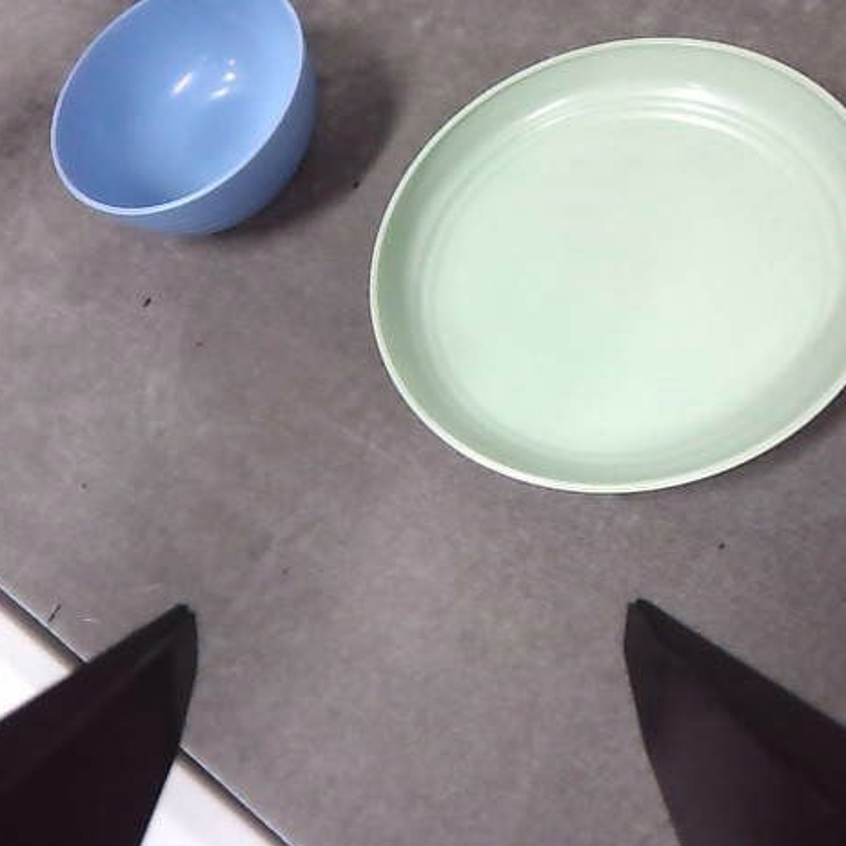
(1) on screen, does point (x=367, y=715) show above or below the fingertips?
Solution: Below
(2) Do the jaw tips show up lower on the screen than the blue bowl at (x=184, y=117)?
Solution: Yes
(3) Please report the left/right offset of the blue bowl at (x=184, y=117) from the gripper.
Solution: Left 12.3 cm
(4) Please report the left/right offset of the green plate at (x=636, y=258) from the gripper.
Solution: Right 9.5 cm
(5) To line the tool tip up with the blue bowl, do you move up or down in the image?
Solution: Up
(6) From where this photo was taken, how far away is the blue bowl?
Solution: 44.6 cm
